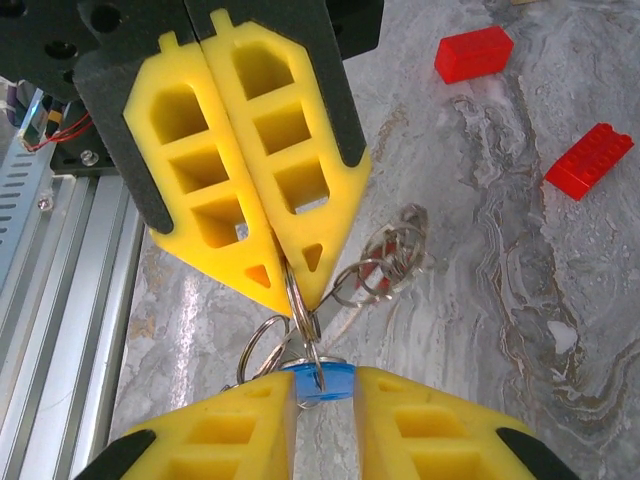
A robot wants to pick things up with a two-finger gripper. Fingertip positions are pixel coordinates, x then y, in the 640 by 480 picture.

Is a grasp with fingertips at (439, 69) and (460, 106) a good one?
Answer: No

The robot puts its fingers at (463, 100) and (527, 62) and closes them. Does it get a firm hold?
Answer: No

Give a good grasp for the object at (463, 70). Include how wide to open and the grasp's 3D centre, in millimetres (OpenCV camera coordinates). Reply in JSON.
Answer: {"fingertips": [[433, 51], [452, 88]], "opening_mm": 53, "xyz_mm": [114, -161, 366]}

